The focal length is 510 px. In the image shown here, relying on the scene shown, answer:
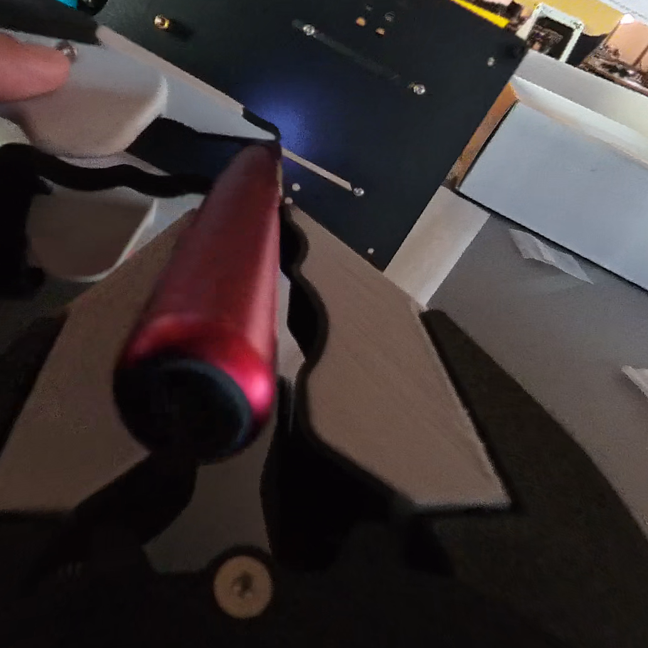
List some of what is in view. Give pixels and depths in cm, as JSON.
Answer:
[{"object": "grey table", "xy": [559, 345], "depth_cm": 31.9}]

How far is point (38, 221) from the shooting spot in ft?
0.461

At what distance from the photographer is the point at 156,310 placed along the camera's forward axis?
0.063m

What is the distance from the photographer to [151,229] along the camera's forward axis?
164mm

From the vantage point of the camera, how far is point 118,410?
6.4cm

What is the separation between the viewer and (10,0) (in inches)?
4.63

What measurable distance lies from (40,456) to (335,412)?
42 mm

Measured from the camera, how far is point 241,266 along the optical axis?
77mm

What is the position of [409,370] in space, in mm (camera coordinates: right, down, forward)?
(13, 7, 87)

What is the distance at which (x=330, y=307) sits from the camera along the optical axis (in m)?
0.097

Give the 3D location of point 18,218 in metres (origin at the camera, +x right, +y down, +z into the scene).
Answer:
(-0.094, -0.033, 0.140)

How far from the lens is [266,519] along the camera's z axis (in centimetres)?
15.3
